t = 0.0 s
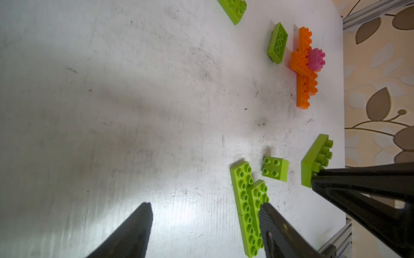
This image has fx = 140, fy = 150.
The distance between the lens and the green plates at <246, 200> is 0.20 m.
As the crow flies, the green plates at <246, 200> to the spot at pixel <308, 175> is 0.08 m.
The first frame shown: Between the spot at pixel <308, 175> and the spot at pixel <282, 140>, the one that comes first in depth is the spot at pixel <308, 175>.
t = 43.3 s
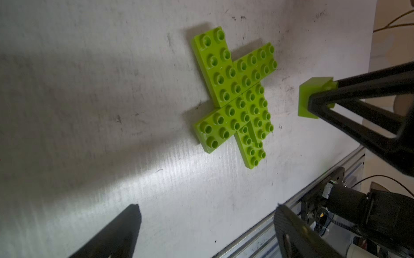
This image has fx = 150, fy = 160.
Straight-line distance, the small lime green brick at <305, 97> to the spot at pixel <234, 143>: 0.09 m.
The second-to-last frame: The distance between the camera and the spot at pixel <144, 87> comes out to 0.14 m.
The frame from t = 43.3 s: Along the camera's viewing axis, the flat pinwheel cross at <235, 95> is 0.15 m out.
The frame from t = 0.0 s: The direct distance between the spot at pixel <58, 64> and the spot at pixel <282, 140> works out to 0.32 m.
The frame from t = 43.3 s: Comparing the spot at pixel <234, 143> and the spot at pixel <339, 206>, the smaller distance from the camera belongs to the spot at pixel <234, 143>.
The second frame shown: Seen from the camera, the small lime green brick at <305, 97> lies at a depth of 0.15 m.
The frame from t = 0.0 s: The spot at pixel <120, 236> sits 0.07 m from the camera.
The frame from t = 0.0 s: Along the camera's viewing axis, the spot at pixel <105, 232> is 0.12 m out.
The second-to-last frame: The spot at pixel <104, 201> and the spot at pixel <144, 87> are 0.10 m apart.
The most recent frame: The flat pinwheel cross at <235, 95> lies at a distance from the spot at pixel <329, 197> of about 0.34 m.
